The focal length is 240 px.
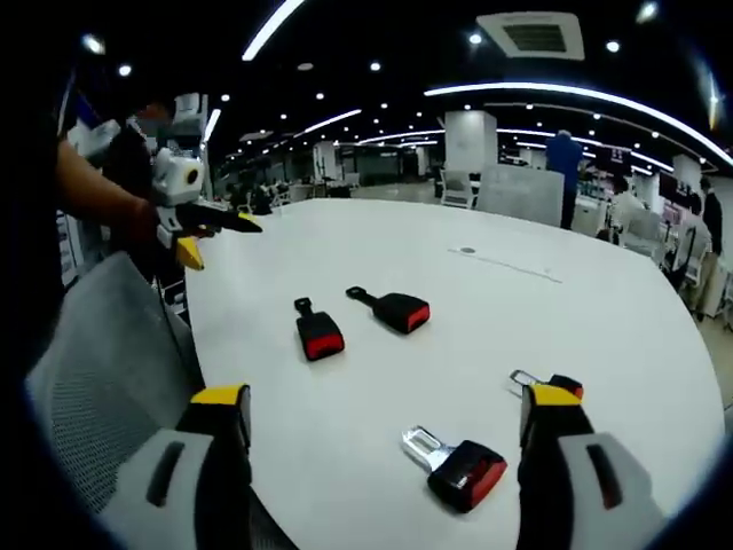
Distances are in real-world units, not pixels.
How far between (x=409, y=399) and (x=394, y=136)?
680.5 cm

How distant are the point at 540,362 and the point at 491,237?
21.58 inches

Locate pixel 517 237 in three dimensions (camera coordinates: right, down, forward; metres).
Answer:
(0.477, -0.150, 0.701)

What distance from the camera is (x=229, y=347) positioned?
29.1cm

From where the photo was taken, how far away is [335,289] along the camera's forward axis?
1.432 ft

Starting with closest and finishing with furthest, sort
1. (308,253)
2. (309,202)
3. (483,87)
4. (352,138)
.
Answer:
(308,253) < (309,202) < (483,87) < (352,138)

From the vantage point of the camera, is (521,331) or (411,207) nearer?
(521,331)

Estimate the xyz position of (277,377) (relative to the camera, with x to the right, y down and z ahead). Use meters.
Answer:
(-0.111, 0.109, 0.248)

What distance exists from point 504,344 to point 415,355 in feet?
0.397

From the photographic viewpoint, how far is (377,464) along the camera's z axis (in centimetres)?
15.9

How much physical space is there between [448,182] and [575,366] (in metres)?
3.107

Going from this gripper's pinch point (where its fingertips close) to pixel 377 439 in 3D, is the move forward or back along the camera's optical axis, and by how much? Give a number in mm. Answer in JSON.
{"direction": "forward", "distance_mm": 56}

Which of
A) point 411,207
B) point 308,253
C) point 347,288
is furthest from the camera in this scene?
point 411,207

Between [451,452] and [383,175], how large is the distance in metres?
6.596

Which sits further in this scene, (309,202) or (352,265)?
(309,202)

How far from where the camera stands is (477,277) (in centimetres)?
45.0

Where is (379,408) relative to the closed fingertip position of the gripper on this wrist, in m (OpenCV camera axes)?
(0.001, 0.060, 0.087)

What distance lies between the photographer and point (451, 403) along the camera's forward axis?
209 mm

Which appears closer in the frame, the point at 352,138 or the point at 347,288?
the point at 347,288

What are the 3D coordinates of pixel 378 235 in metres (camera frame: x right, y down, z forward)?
(0.013, -0.146, 0.743)

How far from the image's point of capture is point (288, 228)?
3.011 ft

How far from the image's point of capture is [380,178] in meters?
6.038

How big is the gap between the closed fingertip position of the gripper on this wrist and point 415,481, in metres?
0.100

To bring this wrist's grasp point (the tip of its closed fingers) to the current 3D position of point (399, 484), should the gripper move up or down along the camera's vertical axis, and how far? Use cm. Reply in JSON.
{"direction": "down", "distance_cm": 9.6}

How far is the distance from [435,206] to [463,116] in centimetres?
484.4

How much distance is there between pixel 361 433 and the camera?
0.615ft

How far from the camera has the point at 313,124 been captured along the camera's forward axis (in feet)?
17.426
